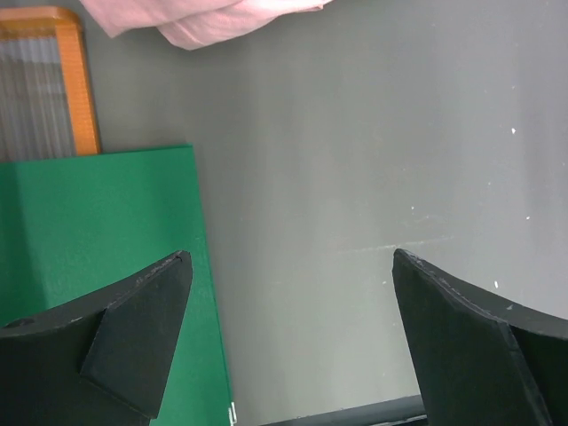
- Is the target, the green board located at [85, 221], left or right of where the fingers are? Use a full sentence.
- Relative to my fingers, the green board is on my left.
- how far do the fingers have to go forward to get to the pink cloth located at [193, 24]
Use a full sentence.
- Along the tool axis, the pink cloth sits beyond the tool tip by 8.4 inches.
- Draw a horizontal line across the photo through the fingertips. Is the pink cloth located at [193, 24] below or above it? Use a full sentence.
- In the photo, the pink cloth located at [193, 24] is above the fingertips.
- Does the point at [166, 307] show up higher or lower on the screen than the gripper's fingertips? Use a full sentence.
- In the camera image, the point at [166, 307] appears lower than the gripper's fingertips.
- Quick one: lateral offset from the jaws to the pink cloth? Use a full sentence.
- Lining my fingers up with the pink cloth takes a sideways move of 3.1 inches left.
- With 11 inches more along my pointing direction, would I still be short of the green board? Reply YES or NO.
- NO
